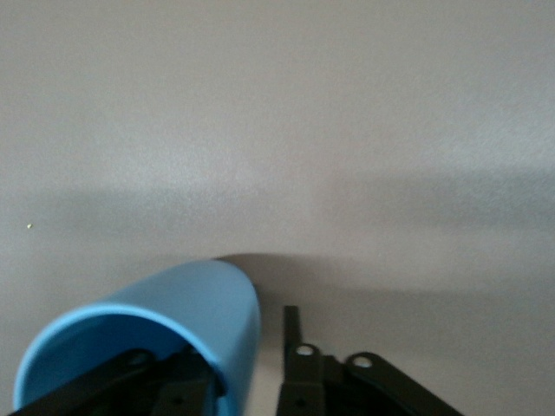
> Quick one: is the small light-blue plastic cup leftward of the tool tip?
Yes.
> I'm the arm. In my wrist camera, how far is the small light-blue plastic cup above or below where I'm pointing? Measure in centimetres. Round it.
3 centimetres up.
